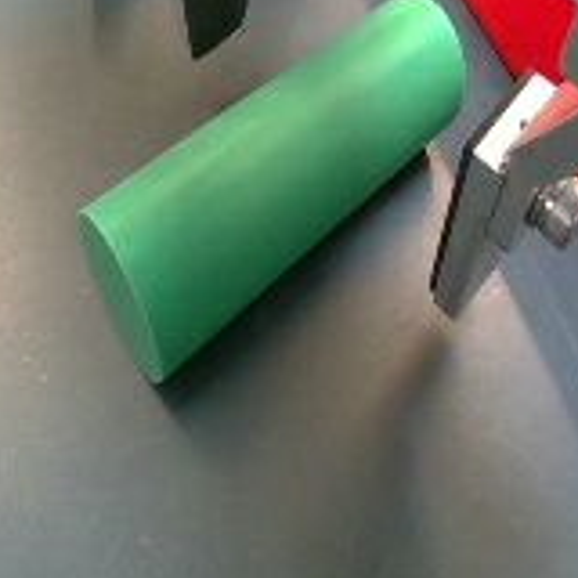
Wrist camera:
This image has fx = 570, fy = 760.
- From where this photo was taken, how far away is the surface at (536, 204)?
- ~11.1 centimeters
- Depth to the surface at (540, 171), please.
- ~10.2 centimeters
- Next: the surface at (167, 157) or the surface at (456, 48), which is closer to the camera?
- the surface at (167, 157)
